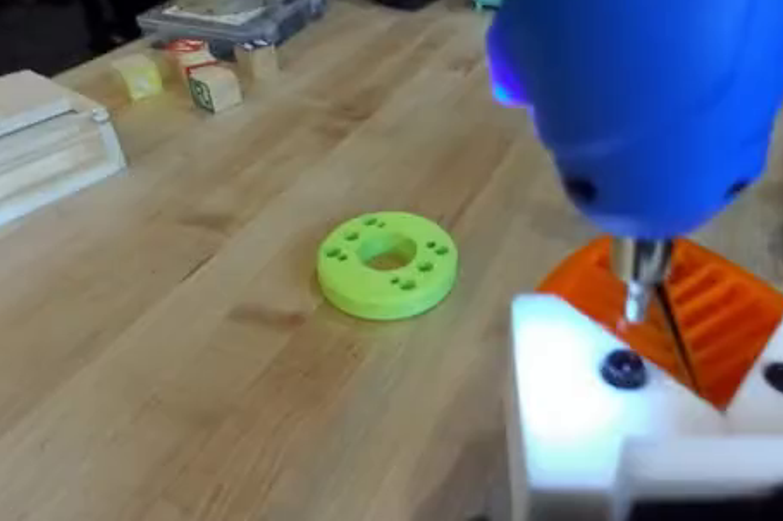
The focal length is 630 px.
Let's figure out how wide the green disc seen at (386, 257) is. Tell me briefly. Answer: To grasp the green disc seen at (386, 257), the gripper must open about 8.6cm.
The green disc seen at (386, 257) is how far from the camera? Tell me briefly. Answer: The camera sees the green disc seen at (386, 257) at a depth of 41.9cm.
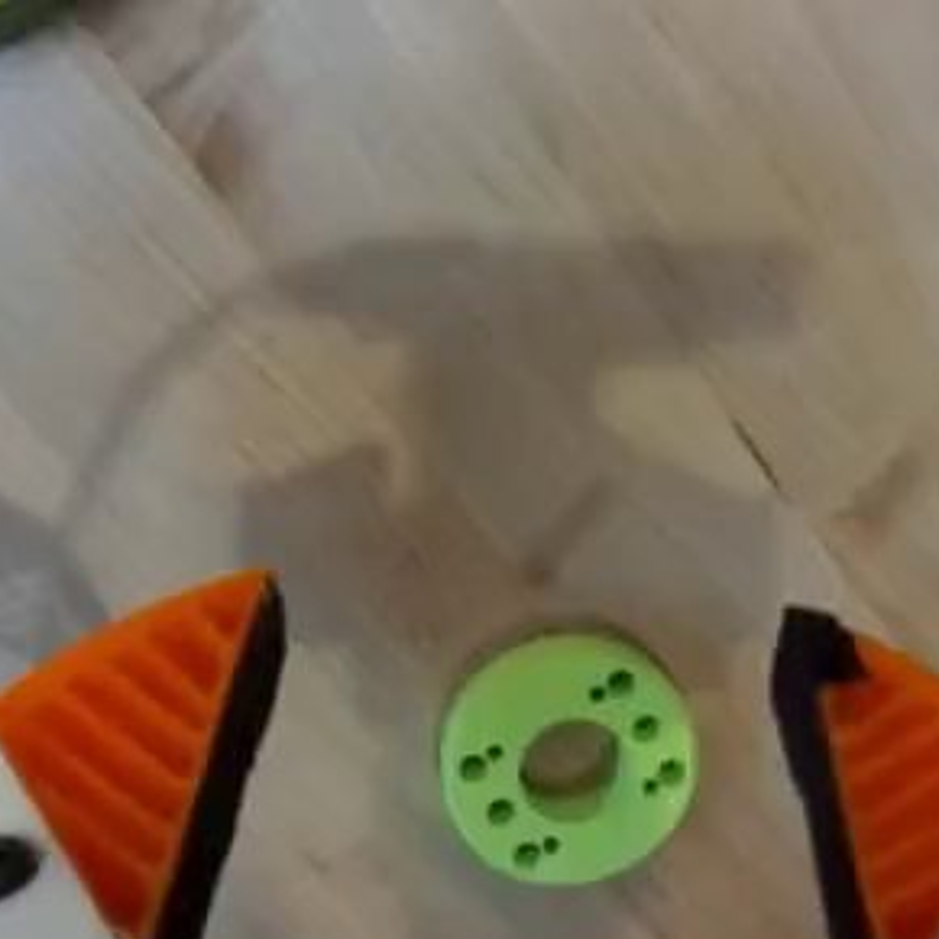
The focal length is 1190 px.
Let's figure out how wide the round green disc seen at (561, 837) is. Tell me briefly. Answer: To grasp the round green disc seen at (561, 837), the gripper must open about 8.7cm.
The round green disc seen at (561, 837) is how far from the camera? Tell me briefly. Answer: The camera sees the round green disc seen at (561, 837) at a depth of 40.8cm.
